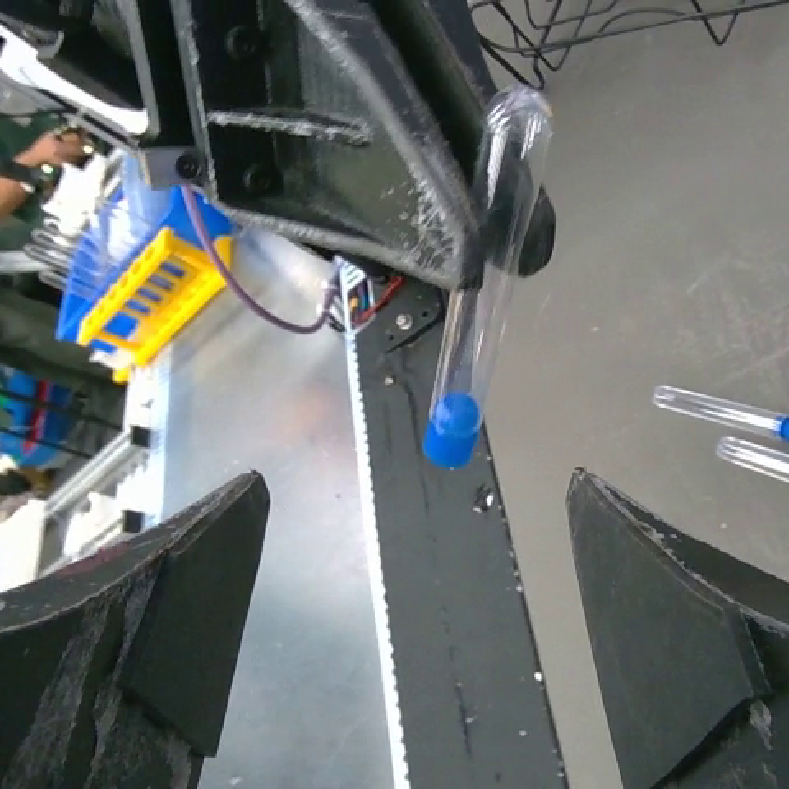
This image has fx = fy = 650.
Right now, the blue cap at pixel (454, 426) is 1.6 cm from the gripper tips.
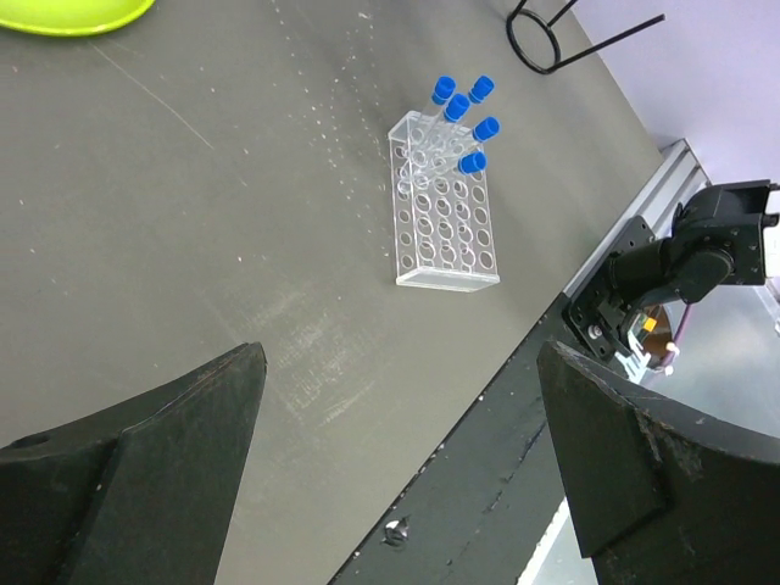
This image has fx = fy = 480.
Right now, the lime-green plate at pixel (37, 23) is 29.0 cm from the gripper tips.
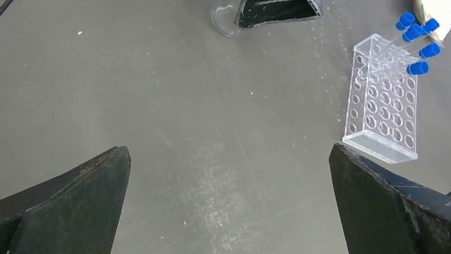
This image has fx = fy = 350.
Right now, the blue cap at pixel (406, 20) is 29.8 cm from the gripper tips.
